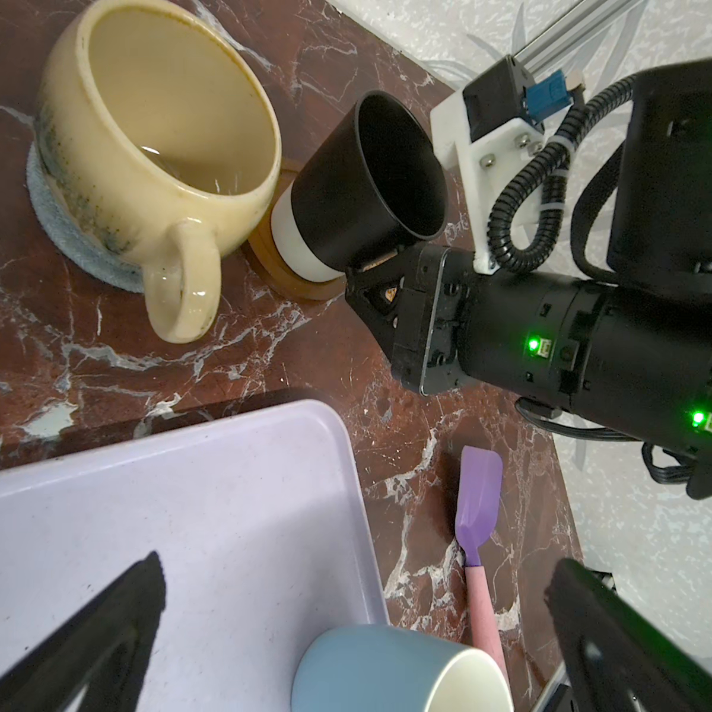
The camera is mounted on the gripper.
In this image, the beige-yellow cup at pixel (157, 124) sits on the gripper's left.
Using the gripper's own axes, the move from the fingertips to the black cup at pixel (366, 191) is 0.009 m to the right, 0.064 m up and 0.174 m forward.
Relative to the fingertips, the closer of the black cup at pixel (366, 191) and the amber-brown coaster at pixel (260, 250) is the black cup.
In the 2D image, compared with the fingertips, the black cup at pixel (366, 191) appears higher.
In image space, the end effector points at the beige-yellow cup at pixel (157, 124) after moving up.
